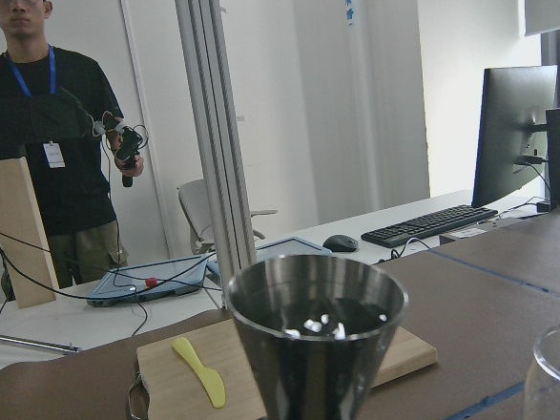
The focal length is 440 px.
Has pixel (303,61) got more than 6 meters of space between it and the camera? No.
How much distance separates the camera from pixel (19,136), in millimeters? About 1119 millimeters.
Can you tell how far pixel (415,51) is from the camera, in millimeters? About 2353 millimeters.
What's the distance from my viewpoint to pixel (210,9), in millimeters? About 648 millimeters.
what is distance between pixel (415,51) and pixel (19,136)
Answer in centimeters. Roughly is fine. About 197 centimeters.
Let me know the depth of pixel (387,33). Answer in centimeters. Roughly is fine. About 250 centimeters.
